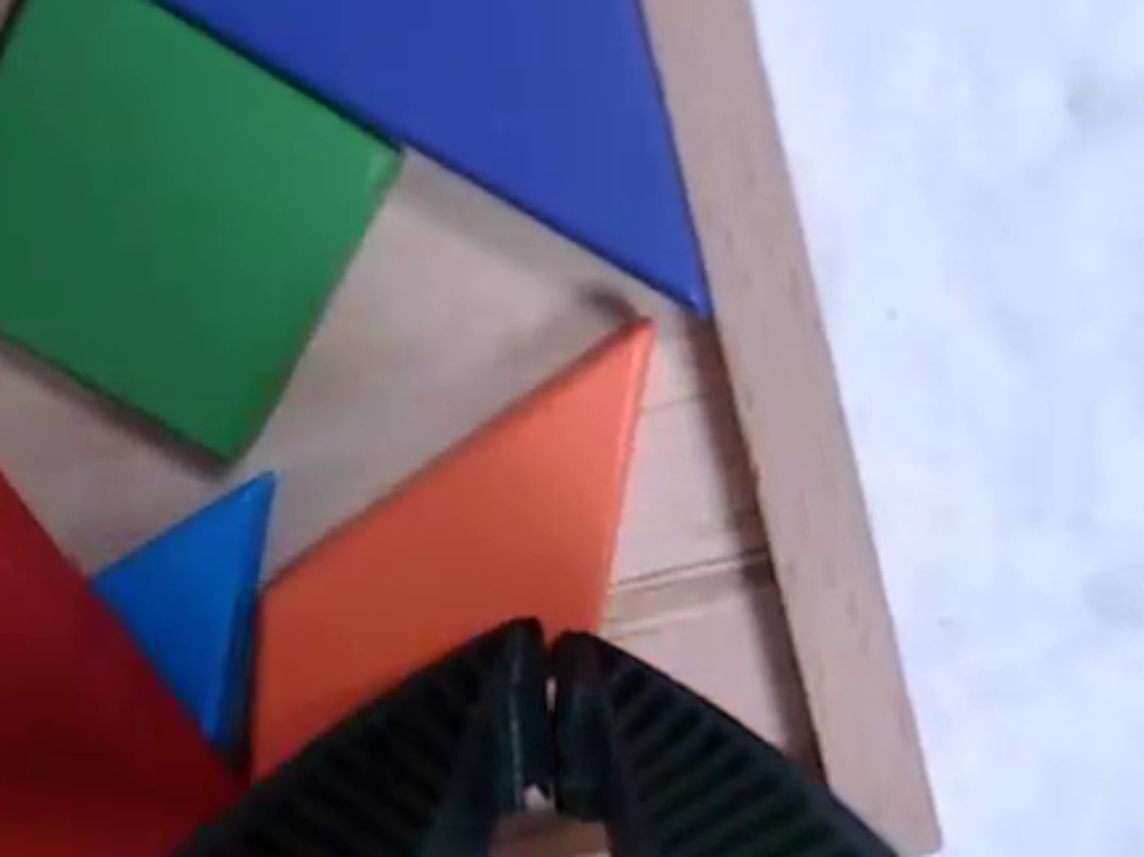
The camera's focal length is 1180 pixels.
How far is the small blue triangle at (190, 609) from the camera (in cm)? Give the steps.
Physical size ≈ 1.6 cm
Edges: (104, 598), (252, 617)
Apparent size = √((252 − 104)² + (617 − 598)²) = 149 px
Distance = focal length × physical size ÷ apparent size = 1180 × 1.6 ÷ 149 = 12.7 cm
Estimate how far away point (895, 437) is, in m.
0.128
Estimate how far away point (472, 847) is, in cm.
11.1
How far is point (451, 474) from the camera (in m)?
0.126
